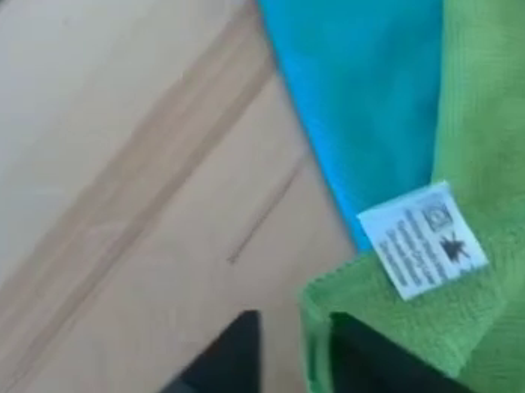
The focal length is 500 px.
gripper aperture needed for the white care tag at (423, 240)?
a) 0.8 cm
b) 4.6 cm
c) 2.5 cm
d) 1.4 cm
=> c)
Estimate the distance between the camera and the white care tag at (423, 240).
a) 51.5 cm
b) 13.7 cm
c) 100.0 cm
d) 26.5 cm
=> b)
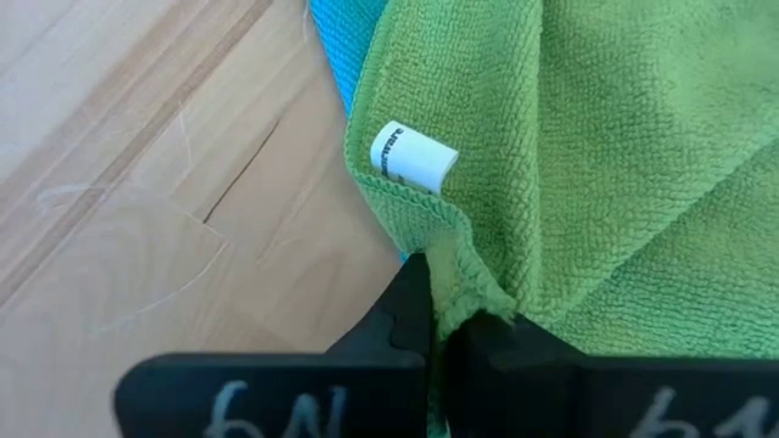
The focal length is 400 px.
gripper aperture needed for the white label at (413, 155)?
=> 1.5 cm
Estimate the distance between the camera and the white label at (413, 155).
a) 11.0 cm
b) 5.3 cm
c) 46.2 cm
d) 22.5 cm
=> a)
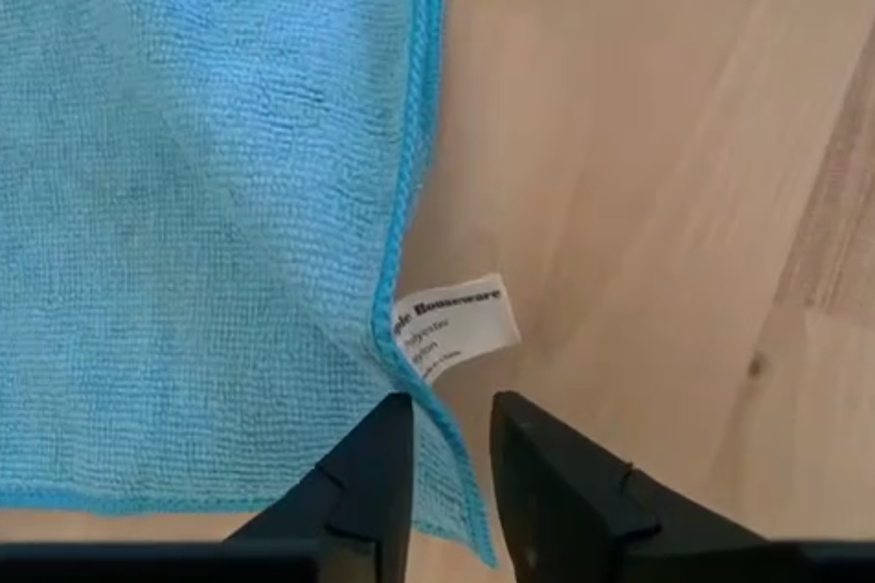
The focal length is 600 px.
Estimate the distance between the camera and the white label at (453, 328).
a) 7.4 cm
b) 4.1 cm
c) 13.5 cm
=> c)
